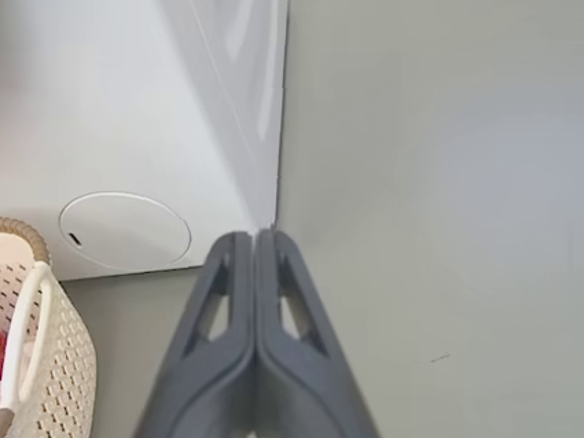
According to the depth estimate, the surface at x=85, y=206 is 50.2 cm from the camera.
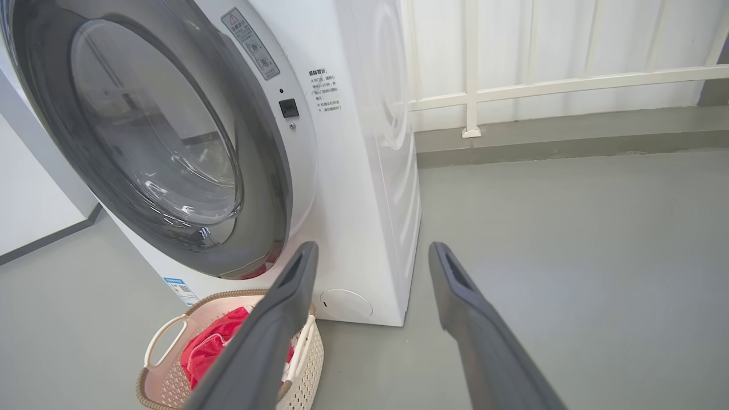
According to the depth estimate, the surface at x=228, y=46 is 27.7 cm from the camera.
